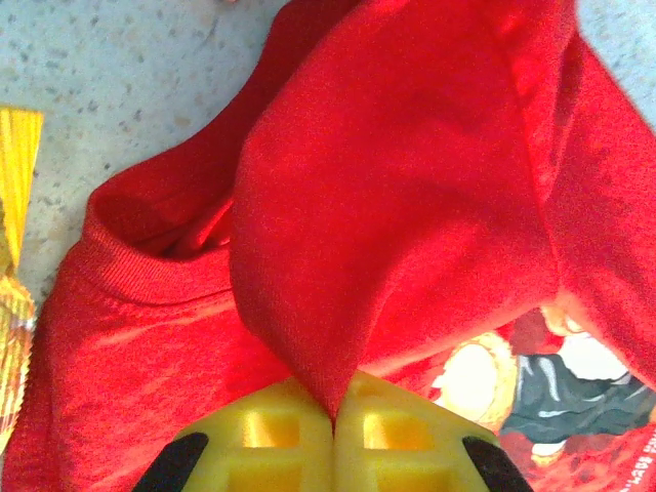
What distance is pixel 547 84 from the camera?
0.166 m

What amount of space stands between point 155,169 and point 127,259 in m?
0.035

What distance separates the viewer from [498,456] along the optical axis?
5.7 cm

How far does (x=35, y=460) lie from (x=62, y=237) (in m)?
0.082

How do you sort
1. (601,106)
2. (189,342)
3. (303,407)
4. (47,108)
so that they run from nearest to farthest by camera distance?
1. (303,407)
2. (47,108)
3. (189,342)
4. (601,106)

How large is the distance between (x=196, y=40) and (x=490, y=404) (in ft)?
0.822

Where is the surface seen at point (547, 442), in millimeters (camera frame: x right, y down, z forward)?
(157, 141, 283)

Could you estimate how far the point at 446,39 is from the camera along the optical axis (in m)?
0.158

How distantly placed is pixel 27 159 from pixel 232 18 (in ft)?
0.264

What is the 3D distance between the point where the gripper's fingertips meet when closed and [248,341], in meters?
0.078

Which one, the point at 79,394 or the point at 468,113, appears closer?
the point at 79,394

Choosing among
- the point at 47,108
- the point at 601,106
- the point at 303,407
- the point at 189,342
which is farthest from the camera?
the point at 601,106

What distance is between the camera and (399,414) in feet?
0.229

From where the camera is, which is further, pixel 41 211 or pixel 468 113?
pixel 468 113

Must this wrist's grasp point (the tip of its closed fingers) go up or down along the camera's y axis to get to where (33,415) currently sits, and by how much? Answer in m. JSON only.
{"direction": "down", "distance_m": 0.026}

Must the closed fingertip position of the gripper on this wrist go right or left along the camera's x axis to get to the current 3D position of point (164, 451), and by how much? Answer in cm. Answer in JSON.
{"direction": "left", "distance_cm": 2.6}

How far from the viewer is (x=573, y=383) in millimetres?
278

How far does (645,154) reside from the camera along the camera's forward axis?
0.237 m

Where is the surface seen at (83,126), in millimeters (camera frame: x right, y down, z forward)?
(-80, -39, 129)

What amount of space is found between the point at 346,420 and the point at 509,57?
163mm

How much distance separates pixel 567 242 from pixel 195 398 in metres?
0.213

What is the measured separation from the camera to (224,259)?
0.142 m

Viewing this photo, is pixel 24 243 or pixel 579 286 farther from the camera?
pixel 579 286

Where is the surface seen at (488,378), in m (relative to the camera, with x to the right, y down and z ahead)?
(0.097, 0.081, 0.241)

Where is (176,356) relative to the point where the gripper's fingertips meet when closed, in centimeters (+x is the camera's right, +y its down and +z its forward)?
(-5.7, 0.7, 5.4)

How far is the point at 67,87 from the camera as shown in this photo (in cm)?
12.5

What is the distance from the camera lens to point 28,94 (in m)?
0.122
